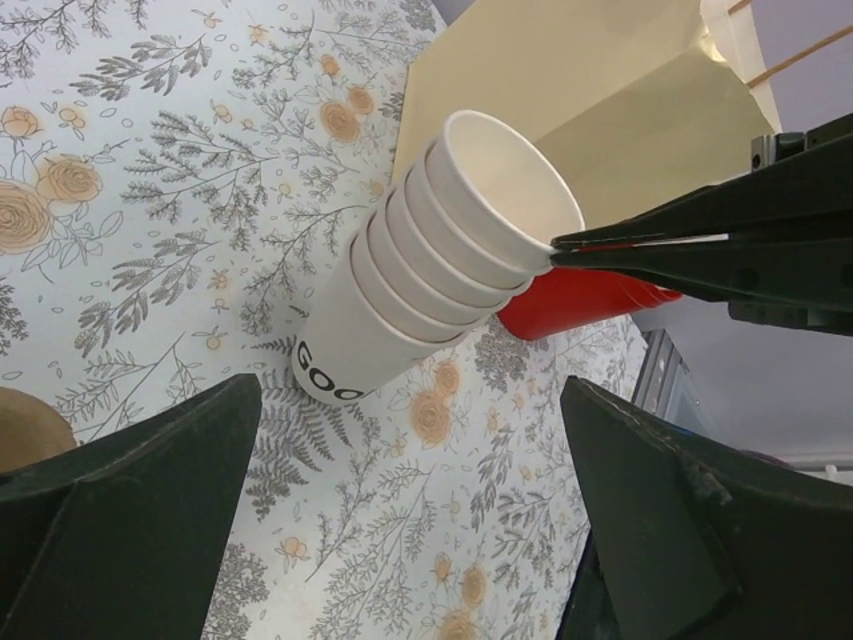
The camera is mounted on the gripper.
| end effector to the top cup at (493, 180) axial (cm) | 16.1 |
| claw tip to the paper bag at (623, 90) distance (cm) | 23.5 |
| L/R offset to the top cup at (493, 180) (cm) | right by 4.3 |
